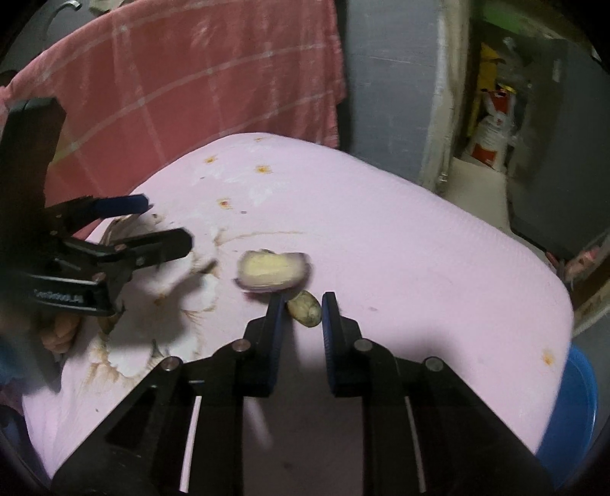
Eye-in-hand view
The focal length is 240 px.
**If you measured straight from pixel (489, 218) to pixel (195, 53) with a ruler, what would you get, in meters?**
Approximately 1.10 meters

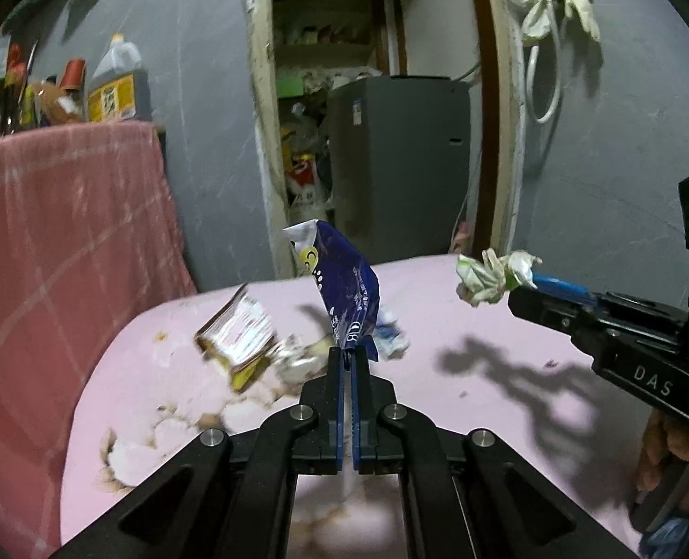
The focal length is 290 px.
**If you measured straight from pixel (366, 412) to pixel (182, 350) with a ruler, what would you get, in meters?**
Approximately 0.21 meters

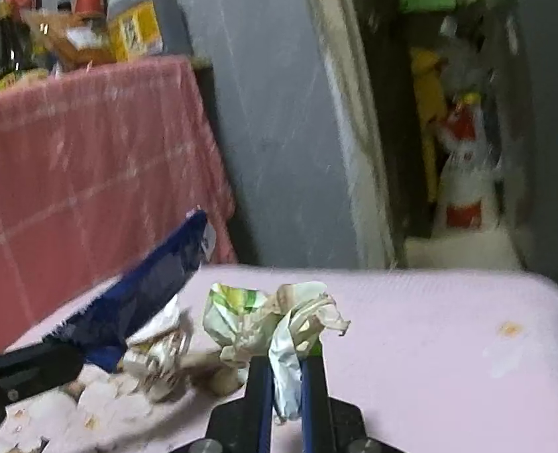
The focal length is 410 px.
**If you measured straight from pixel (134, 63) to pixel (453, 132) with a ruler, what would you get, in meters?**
Approximately 1.23 meters

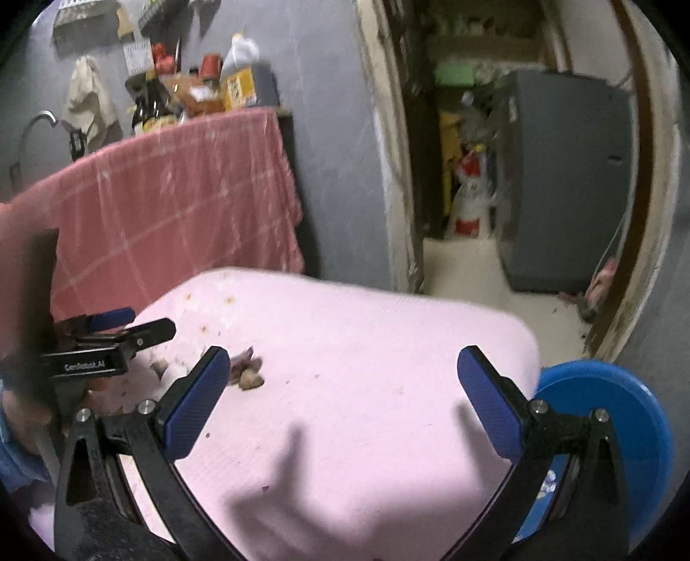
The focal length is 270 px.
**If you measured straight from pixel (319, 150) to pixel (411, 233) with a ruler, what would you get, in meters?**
Approximately 0.30 meters

